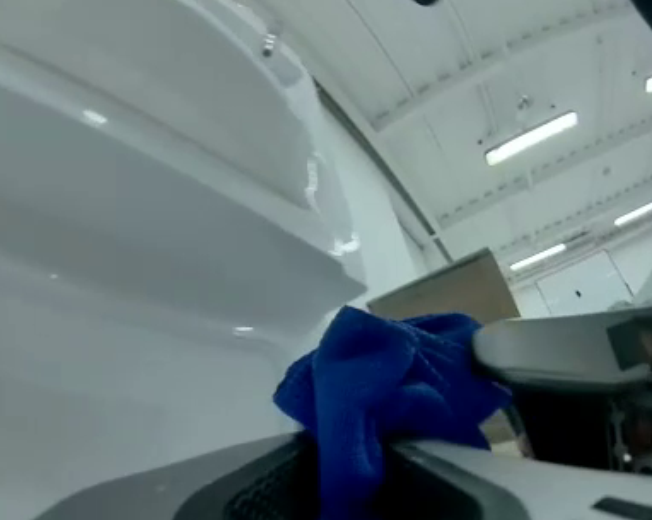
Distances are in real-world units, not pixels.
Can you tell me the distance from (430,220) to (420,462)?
3457mm

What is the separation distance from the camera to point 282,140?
11.5 cm

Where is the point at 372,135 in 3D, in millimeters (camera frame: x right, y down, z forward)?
(432, -1196, 2377)

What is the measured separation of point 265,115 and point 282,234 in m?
0.05

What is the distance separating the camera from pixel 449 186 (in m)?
2.94

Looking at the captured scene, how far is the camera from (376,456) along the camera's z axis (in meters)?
0.08

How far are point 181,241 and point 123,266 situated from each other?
0.98 inches

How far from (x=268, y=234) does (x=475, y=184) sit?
349.4 cm

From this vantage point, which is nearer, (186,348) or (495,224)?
(186,348)

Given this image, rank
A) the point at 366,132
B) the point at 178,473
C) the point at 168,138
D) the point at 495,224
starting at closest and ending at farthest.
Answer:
the point at 178,473
the point at 168,138
the point at 366,132
the point at 495,224

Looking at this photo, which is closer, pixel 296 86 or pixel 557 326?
pixel 557 326

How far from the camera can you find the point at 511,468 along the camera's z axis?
1.99 inches

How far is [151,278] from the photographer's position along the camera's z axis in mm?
93

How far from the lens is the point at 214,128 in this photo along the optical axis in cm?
9.3

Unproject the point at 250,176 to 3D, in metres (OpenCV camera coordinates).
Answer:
(-0.032, -0.036, 0.107)

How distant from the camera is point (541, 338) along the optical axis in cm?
7.7

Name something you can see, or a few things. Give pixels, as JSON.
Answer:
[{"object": "cloth", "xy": [378, 416]}]

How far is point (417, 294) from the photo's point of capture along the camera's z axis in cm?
82.4
